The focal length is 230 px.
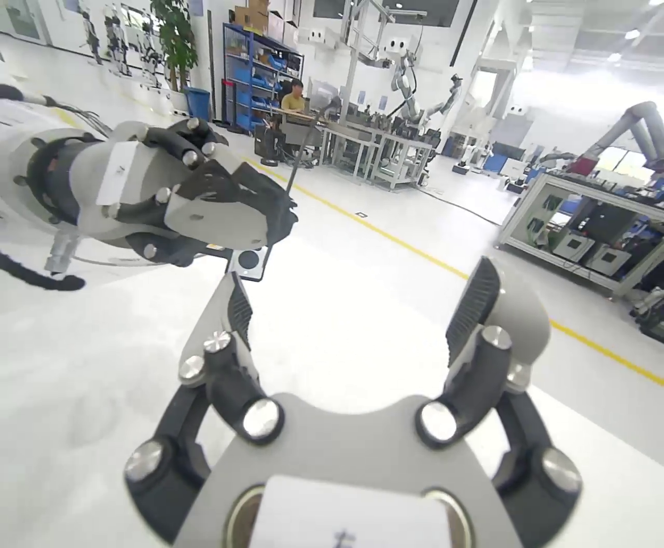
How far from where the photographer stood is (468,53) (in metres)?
4.508

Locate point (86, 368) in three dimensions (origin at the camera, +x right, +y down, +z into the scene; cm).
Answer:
(-28.9, 12.2, 25.0)

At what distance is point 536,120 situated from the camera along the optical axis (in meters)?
4.916

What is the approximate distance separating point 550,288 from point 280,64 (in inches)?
212.07

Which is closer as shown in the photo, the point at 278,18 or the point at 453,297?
the point at 453,297

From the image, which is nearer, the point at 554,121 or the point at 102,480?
the point at 102,480

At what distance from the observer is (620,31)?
147.03 inches

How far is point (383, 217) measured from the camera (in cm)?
281.2

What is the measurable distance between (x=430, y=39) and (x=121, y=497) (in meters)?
6.606

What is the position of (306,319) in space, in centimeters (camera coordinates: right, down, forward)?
(-7.6, 10.8, 39.0)

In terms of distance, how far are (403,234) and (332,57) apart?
13.911ft

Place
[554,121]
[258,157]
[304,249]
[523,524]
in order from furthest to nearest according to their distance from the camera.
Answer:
[554,121]
[258,157]
[304,249]
[523,524]

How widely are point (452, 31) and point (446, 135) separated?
183.7cm

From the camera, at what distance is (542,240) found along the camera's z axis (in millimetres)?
2690

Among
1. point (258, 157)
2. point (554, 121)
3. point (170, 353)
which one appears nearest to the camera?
point (170, 353)

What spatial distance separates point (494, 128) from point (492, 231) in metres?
3.505

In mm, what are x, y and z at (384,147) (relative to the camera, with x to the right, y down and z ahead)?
(537, -1814, 3827)

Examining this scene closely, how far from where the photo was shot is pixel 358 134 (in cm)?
376.3

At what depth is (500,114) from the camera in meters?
5.121

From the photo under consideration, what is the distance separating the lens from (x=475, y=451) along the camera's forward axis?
28.4 cm

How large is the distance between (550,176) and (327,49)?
4.597 metres

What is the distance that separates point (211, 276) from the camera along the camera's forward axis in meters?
0.414

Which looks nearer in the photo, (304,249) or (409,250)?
(304,249)
